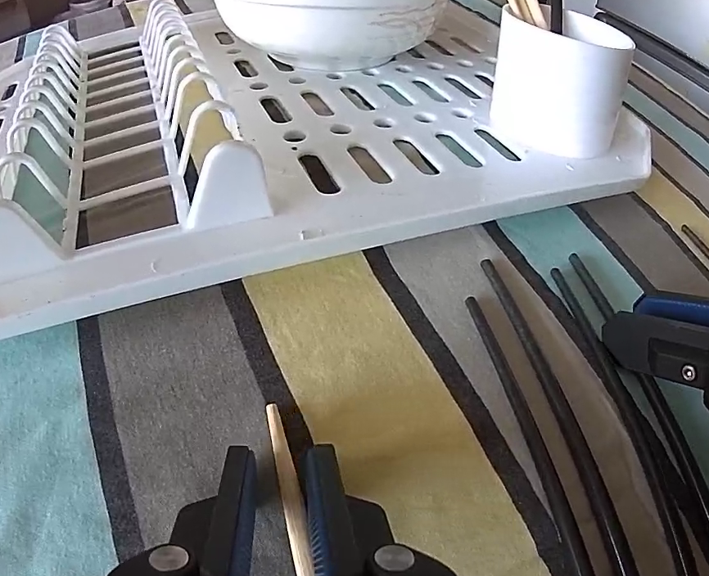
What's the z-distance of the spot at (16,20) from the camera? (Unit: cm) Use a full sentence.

Along the camera's viewing axis, the spot at (16,20) is 102.8 centimetres out.

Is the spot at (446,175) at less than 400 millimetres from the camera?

yes

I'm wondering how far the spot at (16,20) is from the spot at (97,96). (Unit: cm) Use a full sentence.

Between the spot at (97,96) and the spot at (16,20), the distance is 126.3 centimetres.

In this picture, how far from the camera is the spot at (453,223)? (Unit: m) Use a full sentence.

In this image, the depth of the spot at (453,223) is roughly 0.183 metres.

